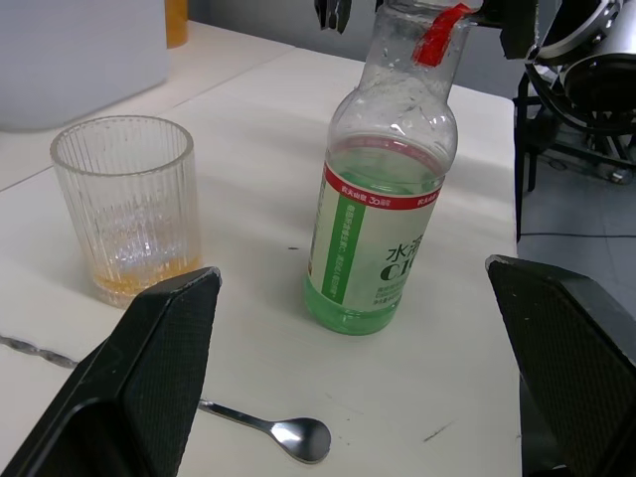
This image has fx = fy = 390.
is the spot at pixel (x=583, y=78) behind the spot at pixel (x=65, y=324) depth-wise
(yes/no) yes
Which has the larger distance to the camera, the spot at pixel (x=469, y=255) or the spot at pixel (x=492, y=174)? the spot at pixel (x=492, y=174)
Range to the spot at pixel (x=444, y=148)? 180 millimeters
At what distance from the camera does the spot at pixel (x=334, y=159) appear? 191 millimeters
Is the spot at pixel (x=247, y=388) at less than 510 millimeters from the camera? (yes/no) yes
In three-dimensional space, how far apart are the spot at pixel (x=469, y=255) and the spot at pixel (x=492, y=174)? 167 millimeters
